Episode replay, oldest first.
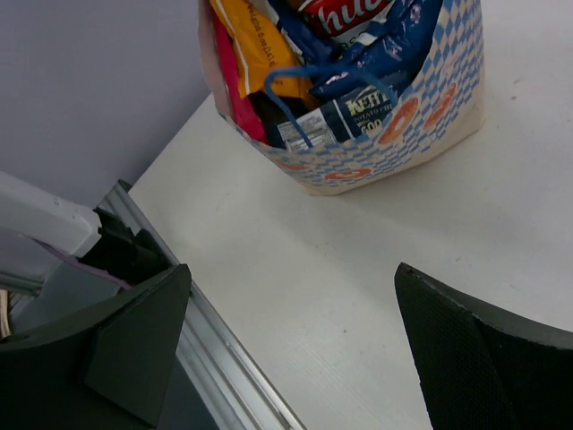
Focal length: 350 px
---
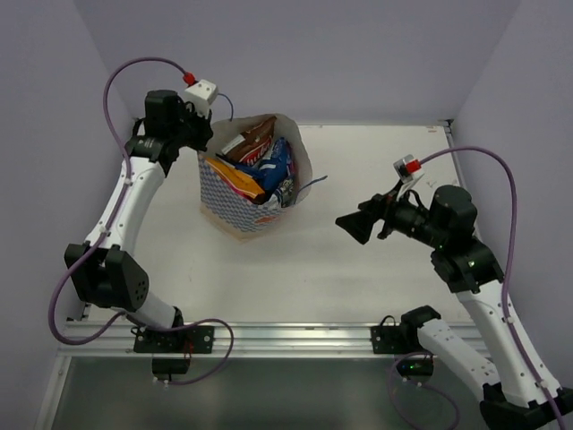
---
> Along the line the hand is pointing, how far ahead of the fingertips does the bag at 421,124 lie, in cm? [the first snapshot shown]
22.6 cm.
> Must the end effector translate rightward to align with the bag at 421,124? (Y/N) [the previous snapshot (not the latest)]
Y.
